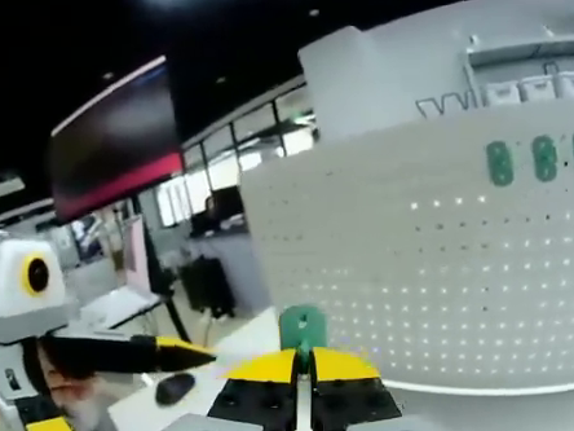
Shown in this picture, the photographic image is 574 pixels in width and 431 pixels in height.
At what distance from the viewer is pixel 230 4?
5.976 feet

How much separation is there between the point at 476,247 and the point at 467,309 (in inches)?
3.15

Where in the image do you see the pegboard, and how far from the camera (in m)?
[506, 277], 0.222 m

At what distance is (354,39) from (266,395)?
10.322ft

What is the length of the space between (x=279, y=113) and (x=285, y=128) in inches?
10.59

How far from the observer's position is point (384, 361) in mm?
349

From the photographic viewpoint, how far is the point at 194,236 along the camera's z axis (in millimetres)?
3002

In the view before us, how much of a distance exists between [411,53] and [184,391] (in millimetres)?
3024

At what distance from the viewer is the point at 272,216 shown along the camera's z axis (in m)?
0.416

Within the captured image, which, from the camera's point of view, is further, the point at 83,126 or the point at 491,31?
the point at 491,31

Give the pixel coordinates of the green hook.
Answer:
(303,326)

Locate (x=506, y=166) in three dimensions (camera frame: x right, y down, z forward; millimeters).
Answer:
(214, -50, 203)

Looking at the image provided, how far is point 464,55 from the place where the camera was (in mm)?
1493

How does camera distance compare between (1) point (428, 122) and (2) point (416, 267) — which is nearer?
(1) point (428, 122)

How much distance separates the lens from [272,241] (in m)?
0.430

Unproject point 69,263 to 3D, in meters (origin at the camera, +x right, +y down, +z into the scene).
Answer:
(-3.618, 0.753, 3.418)

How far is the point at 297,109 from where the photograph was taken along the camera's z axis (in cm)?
379.7

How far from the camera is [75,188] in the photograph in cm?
70.4
